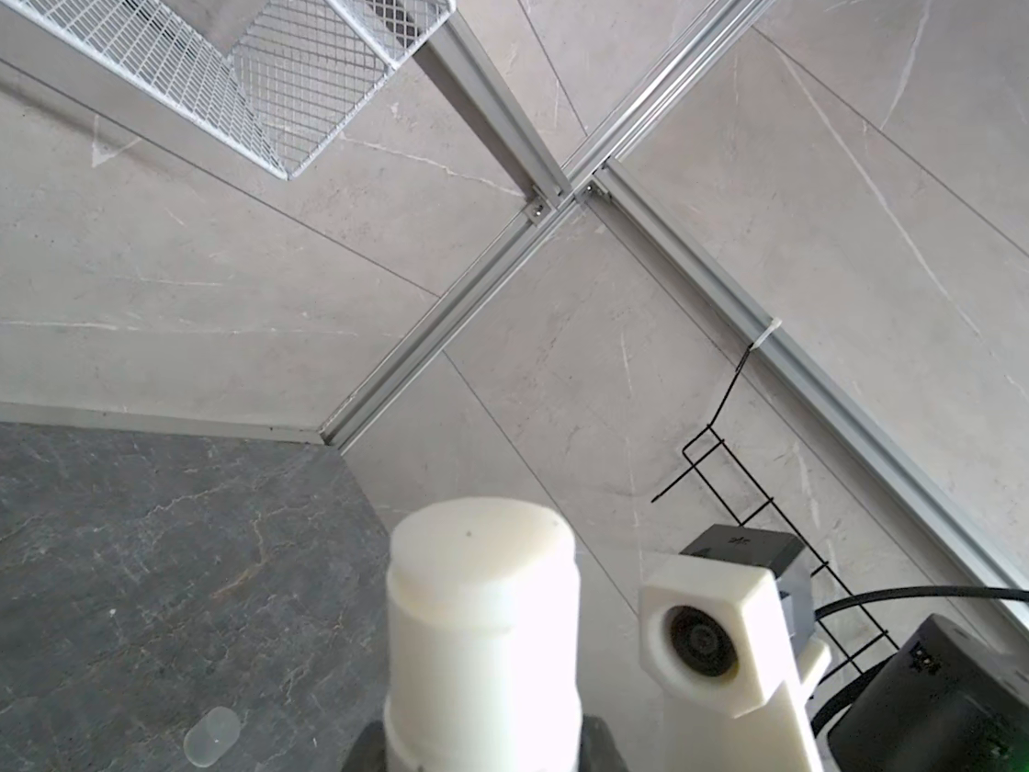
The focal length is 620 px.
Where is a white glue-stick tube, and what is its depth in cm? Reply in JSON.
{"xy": [483, 573], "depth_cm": 6.7}
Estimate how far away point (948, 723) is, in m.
0.192
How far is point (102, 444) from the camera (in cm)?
51.4
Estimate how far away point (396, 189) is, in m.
0.592
